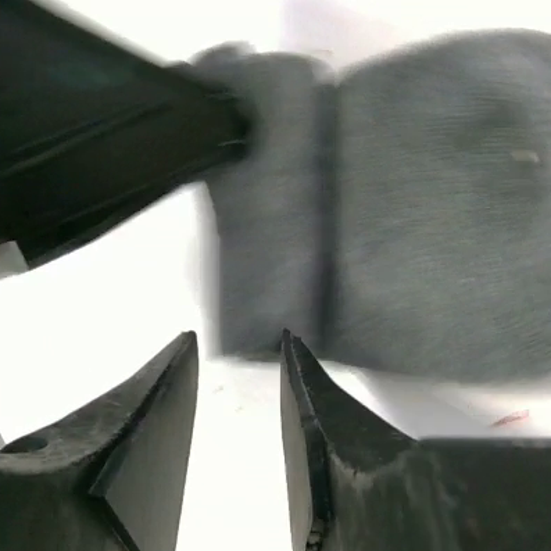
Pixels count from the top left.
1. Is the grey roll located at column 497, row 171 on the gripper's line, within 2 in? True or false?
False.
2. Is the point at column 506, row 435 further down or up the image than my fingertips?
Down.
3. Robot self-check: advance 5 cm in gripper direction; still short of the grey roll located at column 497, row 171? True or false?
False.
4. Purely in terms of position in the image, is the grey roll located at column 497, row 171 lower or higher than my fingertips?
Higher.
